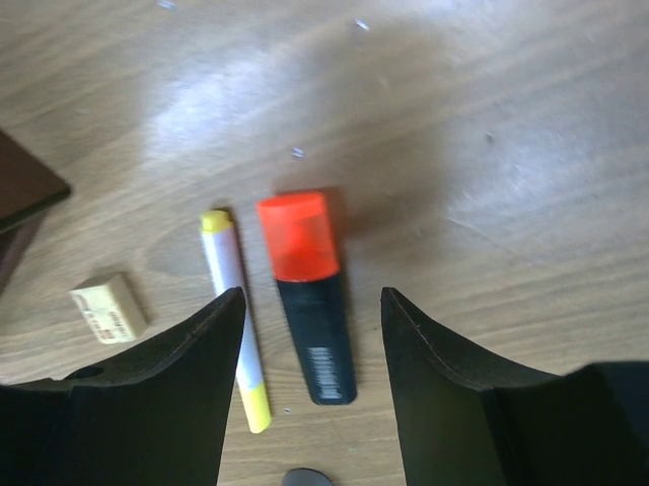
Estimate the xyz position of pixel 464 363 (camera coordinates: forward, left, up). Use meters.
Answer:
(0.078, -0.027, -0.023)

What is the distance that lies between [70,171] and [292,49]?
11.2 cm

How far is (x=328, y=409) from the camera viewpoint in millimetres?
209

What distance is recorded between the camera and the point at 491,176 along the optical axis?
14.6 cm

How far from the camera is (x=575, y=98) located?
0.431 feet

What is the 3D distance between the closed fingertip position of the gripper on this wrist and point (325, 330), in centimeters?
2.4

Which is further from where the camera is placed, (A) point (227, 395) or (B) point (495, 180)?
(B) point (495, 180)

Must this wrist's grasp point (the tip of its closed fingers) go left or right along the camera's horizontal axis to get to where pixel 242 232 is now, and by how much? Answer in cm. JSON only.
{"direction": "left", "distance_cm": 3.0}

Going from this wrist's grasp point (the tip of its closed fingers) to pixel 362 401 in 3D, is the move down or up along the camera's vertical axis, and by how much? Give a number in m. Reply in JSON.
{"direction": "down", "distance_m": 0.060}

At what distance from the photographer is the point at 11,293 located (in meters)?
0.21

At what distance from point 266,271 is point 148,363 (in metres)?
0.10

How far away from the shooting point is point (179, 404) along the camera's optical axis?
0.09 meters

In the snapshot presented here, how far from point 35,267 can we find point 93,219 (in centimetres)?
5.0

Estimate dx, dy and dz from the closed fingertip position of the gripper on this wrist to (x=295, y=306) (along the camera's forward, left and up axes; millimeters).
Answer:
(14, 7, -5)

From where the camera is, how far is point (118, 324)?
190 mm

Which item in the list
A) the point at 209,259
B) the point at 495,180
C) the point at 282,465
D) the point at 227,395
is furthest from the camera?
the point at 282,465

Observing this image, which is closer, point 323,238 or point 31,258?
point 323,238

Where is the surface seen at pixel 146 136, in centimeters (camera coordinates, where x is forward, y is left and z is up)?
(16.0, 7.3, 4.4)

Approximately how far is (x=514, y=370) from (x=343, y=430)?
0.16m

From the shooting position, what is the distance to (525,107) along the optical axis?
135 mm

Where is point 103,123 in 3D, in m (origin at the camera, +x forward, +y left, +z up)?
(0.161, 0.091, 0.050)

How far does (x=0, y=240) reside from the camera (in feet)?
0.59

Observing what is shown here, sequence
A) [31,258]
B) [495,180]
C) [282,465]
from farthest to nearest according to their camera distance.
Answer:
[282,465] > [31,258] > [495,180]

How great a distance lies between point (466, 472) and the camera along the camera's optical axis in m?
0.07

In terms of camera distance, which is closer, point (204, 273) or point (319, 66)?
point (319, 66)

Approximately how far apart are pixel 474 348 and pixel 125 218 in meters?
0.16

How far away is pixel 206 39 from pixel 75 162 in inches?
3.20
